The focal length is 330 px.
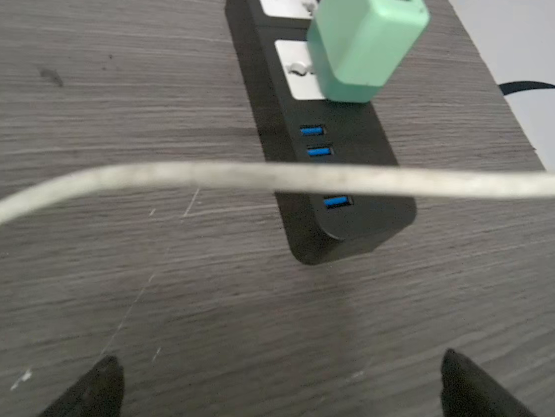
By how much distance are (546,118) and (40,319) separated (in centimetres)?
37.7

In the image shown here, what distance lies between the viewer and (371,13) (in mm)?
100

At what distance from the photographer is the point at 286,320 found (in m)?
0.136

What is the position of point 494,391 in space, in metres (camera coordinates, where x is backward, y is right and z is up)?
(-0.076, 0.048, -0.038)

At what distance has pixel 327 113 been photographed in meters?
0.136

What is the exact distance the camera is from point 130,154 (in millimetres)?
143

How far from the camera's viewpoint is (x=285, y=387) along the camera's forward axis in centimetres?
12.7

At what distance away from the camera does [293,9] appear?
15.6 centimetres

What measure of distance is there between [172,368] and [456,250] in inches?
5.74

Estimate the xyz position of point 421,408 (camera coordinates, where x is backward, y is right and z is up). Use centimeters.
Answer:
(-13.7, 5.8, -7.3)

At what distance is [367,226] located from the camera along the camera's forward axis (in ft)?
0.411

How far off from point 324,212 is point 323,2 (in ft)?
0.255

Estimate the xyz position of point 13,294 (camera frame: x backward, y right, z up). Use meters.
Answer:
(-0.114, -0.086, -0.026)

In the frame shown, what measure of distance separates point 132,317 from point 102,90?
95 mm

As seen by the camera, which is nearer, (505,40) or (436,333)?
(436,333)

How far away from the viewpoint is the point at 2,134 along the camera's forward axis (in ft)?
0.433

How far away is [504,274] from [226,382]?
155 millimetres

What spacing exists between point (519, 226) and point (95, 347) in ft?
0.752

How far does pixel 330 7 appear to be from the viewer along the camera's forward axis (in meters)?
0.122

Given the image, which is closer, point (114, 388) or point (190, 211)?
point (114, 388)

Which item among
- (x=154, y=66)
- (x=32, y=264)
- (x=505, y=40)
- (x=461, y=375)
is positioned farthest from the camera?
(x=505, y=40)

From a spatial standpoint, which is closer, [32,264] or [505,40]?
[32,264]

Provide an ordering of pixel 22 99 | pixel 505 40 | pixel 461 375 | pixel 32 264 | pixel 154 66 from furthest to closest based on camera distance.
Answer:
pixel 505 40
pixel 154 66
pixel 22 99
pixel 32 264
pixel 461 375
